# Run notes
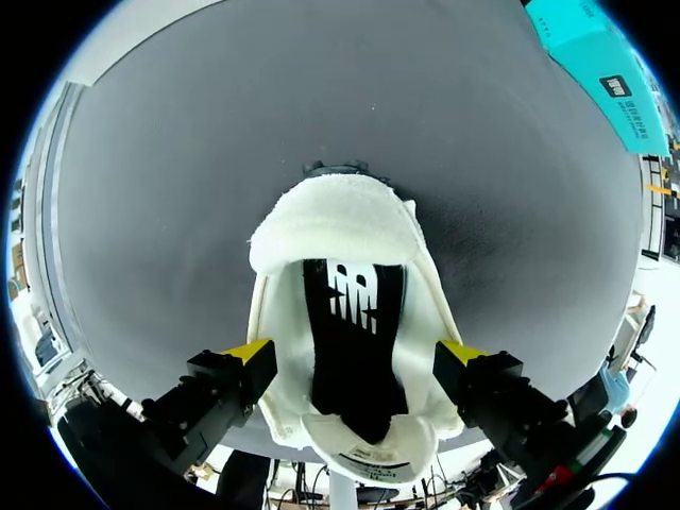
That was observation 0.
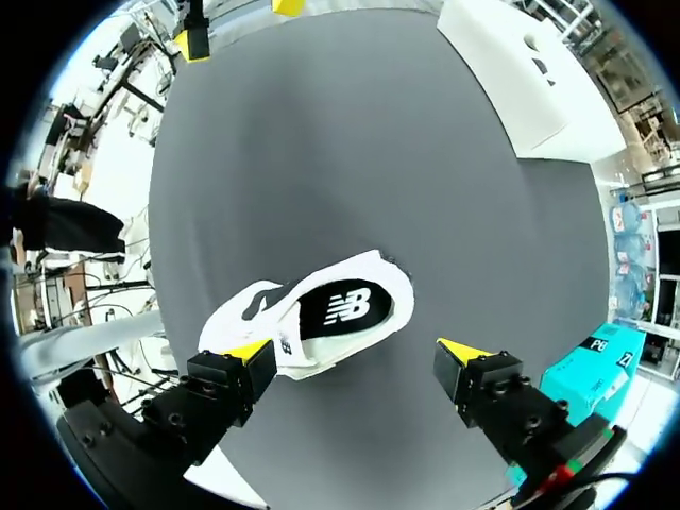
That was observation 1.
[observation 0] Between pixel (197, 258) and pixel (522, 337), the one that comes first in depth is pixel (197, 258).
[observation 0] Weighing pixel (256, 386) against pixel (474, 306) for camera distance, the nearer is pixel (256, 386).
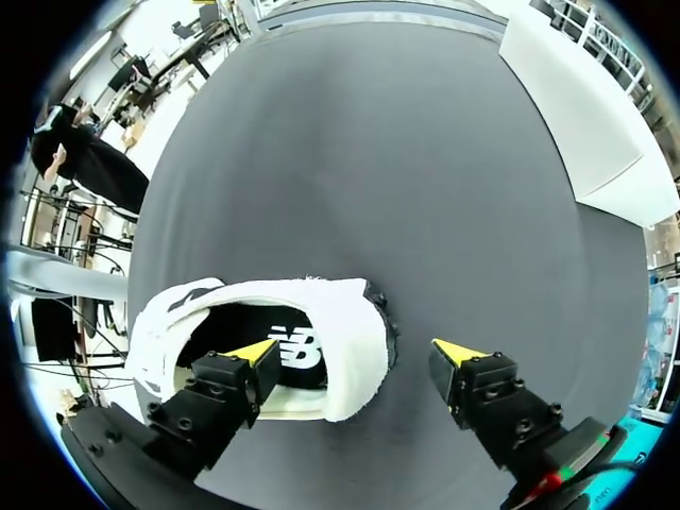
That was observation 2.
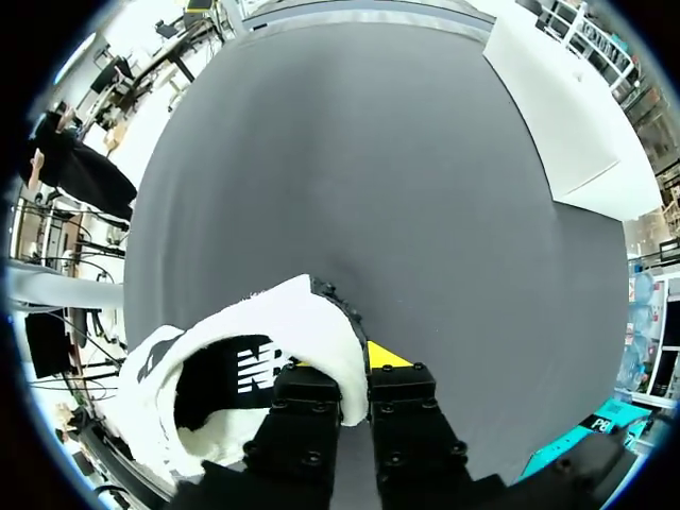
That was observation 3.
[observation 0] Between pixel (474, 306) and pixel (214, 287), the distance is 244 millimeters.
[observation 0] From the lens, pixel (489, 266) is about 183 millimeters away.
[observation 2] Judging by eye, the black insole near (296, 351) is 137 millimeters from the camera.
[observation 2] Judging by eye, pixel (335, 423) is 169 millimeters from the camera.
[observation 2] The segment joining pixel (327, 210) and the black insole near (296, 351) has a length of 127 millimeters.
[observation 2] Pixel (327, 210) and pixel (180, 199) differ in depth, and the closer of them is pixel (327, 210).
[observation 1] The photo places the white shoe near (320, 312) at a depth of 239 millimeters.
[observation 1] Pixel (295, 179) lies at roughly 280 millimeters from the camera.
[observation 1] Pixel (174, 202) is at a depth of 283 millimeters.
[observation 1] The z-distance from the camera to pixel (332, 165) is 279 millimeters.
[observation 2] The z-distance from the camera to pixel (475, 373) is 66 millimeters.
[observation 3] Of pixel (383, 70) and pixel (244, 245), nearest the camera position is pixel (244, 245).
